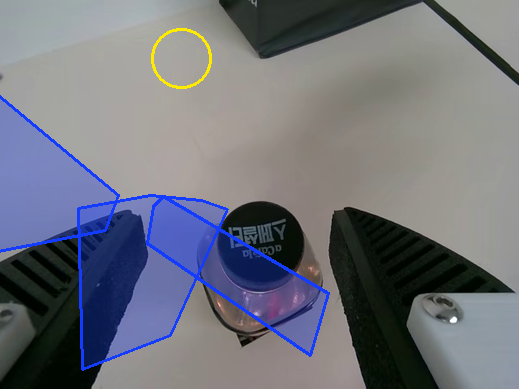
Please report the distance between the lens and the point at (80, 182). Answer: 334mm
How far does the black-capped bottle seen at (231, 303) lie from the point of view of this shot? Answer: 159mm
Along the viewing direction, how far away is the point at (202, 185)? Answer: 336mm
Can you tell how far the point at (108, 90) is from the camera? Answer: 390mm
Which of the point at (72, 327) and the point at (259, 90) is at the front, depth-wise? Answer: the point at (72, 327)
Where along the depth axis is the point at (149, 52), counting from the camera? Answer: 420mm
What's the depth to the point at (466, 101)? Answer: 396mm
